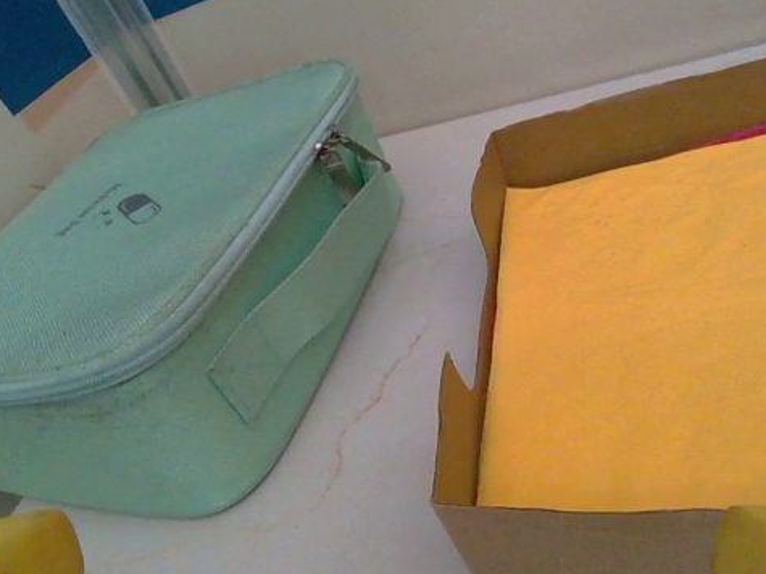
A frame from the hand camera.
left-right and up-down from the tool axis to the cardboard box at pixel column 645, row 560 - Right by 6.4 cm, then down by 5.5 cm
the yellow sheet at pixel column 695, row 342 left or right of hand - Right
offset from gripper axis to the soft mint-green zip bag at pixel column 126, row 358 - Left by 9.2 cm, then down by 4.1 cm
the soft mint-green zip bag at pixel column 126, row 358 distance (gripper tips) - 15.8 cm
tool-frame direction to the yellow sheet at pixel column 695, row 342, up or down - Down
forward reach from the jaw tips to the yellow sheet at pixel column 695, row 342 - 12.3 cm
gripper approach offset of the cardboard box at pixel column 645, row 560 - 4.7 cm
